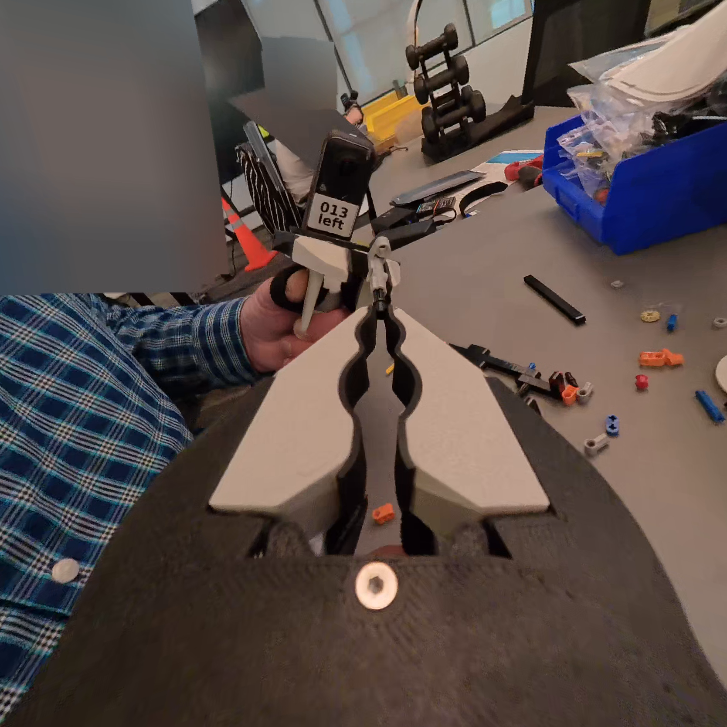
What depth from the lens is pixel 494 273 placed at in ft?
1.42

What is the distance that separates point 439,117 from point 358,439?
122.1cm

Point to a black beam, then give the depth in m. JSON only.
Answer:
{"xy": [553, 298], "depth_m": 0.337}

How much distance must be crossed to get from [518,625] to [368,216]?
99.3cm

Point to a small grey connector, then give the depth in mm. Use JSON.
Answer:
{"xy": [380, 259], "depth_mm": 188}

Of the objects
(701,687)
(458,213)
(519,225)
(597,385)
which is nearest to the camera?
(701,687)

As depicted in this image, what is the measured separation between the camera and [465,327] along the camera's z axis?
38.1 centimetres

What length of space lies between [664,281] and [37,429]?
0.49 m

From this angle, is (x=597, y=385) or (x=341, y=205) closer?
(x=597, y=385)

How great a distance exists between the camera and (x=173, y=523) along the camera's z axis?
64 mm

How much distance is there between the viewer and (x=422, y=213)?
0.73 m

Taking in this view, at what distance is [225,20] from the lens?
267.2 cm

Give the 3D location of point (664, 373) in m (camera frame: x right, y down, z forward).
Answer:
(0.219, 0.006, 0.244)

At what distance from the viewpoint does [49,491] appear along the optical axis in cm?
21.1

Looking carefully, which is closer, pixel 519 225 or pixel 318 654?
pixel 318 654

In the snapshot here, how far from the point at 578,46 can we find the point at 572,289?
1034 millimetres

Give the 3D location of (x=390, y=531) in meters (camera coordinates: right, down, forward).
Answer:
(0.020, 0.117, 0.255)

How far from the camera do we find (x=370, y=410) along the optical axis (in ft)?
1.16

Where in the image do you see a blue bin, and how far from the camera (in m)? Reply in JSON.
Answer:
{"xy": [669, 201], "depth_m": 0.304}

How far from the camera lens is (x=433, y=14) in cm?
373.7
